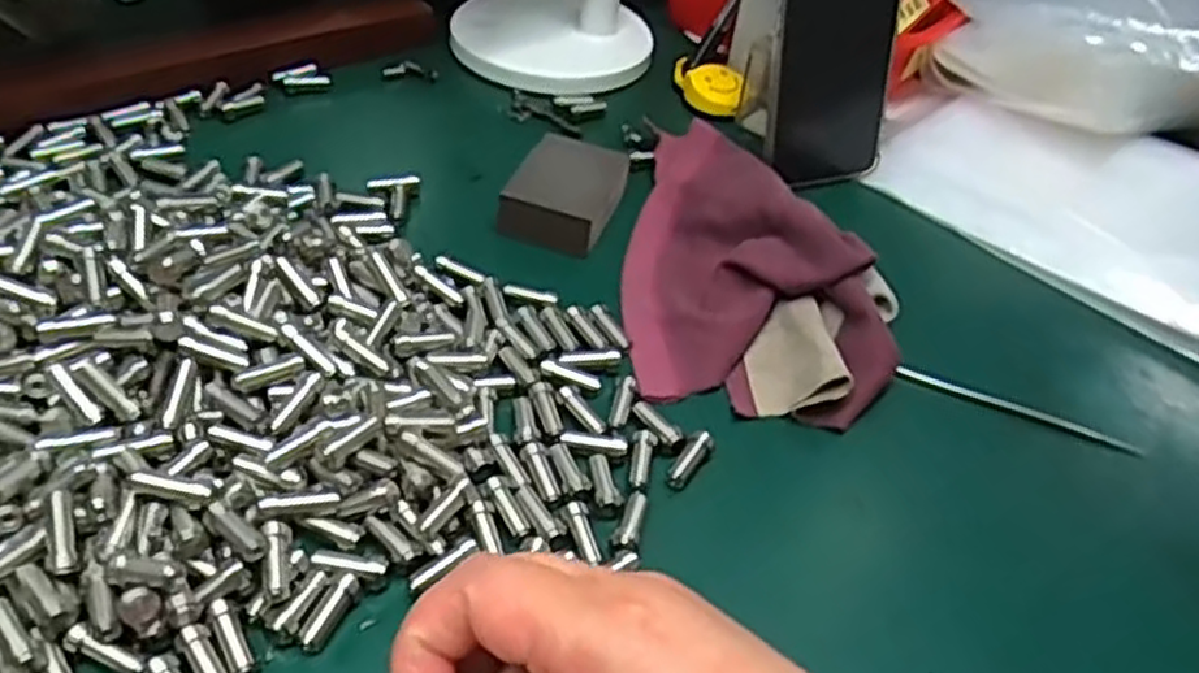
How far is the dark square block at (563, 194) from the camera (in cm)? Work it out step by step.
Edge pixels: (508, 179), (616, 209)
Actual size: about 6.0 cm
Size in pixels = sqrt((616 - 508)^2 + (209 - 179)^2) = 112 px
Focal length: about 960 px
Depth = focal length * actual size / size in pixels = 960 * 6.0 / 112 = 51.4 cm
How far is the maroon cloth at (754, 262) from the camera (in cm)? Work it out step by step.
Edge pixels: (736, 143), (736, 414)
Actual size: about 13.7 cm
Size in pixels = 414 - 143 = 271 px
Depth = focal length * actual size / size in pixels = 960 * 13.7 / 271 = 48.5 cm
